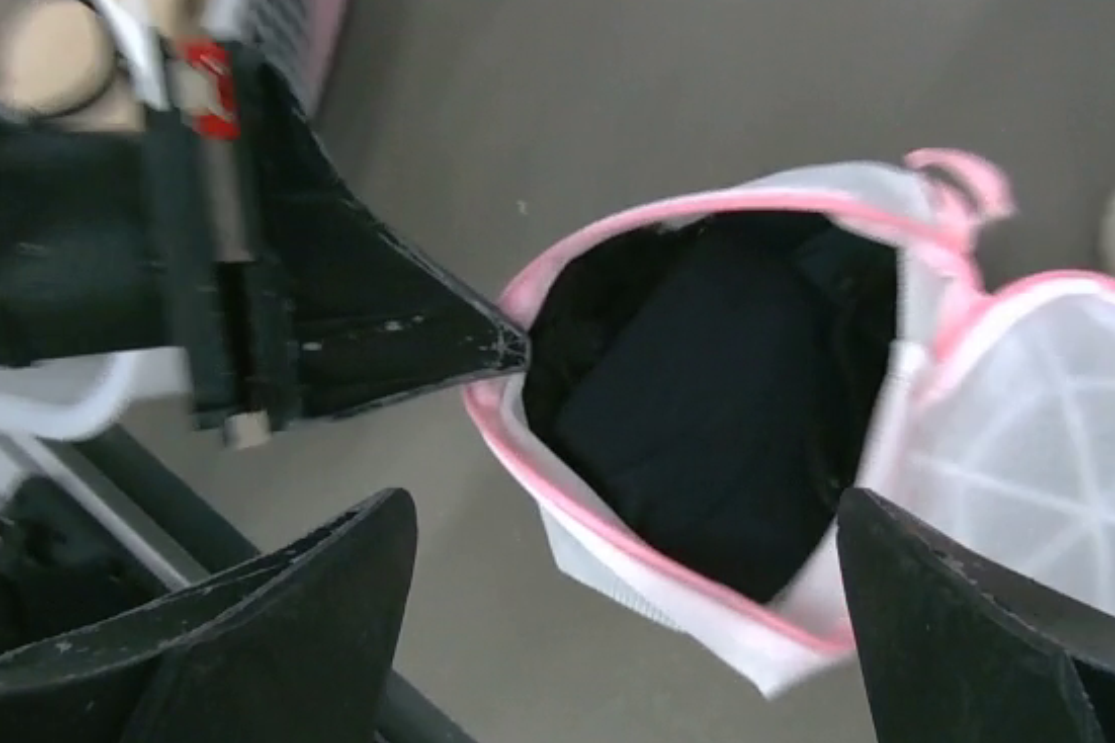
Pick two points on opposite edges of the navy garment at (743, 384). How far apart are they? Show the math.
Physical size ≈ 11.8 cm
Opposite edges: (554, 289), (863, 444)
Size in the image = √((863 − 554)² + (444 − 289)²) = 346 px
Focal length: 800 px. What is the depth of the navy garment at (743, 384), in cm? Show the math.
Depth = focal length × physical size / size in the image = 800 × 11.8 / 346 = 27.3 cm
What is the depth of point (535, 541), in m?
0.380
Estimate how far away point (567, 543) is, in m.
0.292
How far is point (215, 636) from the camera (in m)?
0.079
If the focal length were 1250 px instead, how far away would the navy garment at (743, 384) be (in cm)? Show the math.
Depth = focal length × physical size / size in the image = 1250 × 11.8 / 346 = 42.6 cm
